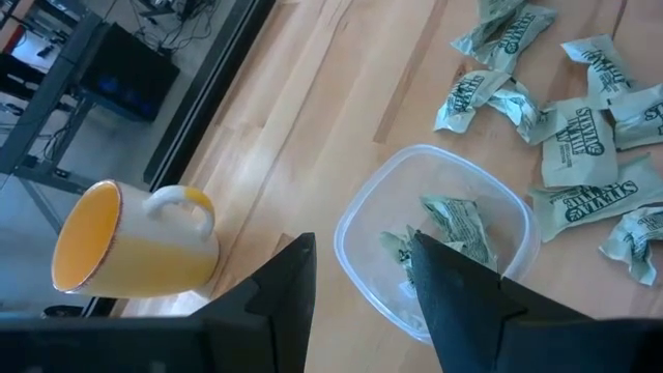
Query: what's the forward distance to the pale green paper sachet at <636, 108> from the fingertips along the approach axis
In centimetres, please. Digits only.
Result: 7.8
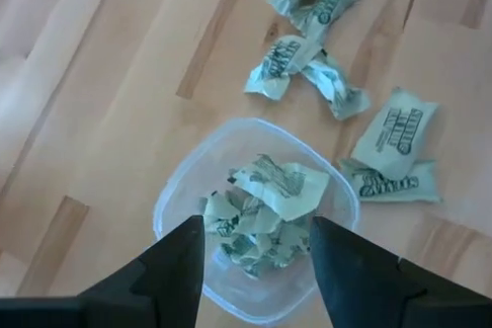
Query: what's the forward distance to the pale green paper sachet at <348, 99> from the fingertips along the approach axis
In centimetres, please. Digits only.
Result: 10.9
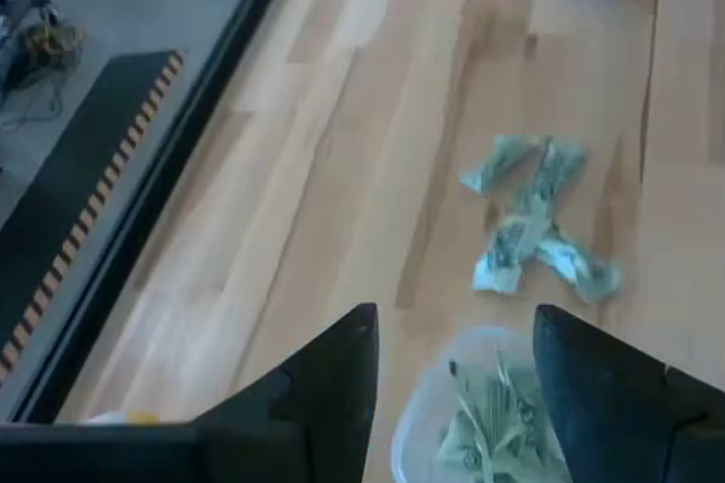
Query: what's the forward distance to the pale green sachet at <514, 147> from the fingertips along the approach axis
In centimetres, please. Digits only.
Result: 22.0
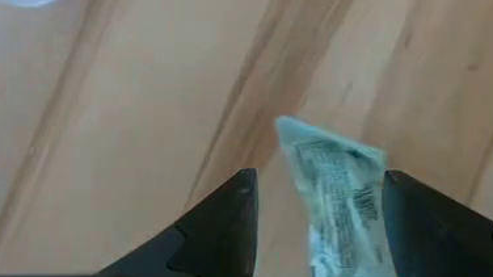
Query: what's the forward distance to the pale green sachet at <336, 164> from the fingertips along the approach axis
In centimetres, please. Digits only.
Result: 2.4
